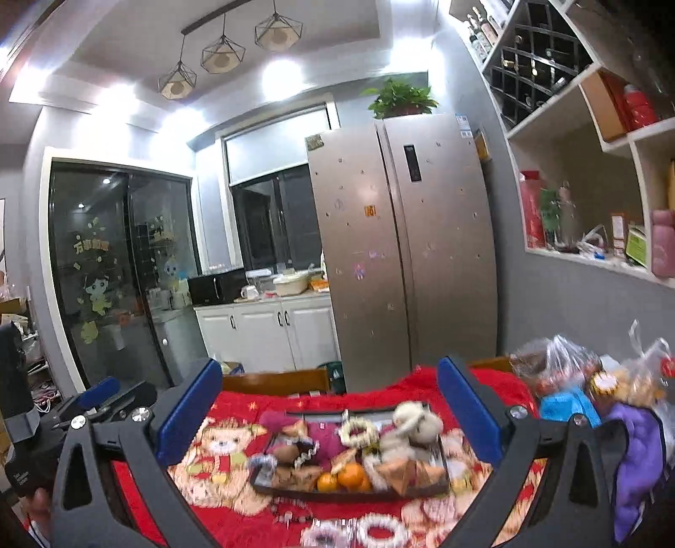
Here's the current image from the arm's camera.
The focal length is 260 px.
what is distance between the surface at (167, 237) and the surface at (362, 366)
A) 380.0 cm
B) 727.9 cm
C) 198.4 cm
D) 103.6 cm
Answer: C)
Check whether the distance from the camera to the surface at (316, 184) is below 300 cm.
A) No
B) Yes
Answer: B)
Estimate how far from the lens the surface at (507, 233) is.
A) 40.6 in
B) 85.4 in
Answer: A)
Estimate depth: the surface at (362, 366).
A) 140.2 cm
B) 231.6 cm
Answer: A)
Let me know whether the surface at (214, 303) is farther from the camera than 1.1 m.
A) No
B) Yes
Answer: B)
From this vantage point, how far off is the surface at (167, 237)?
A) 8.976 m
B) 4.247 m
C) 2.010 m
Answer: C)
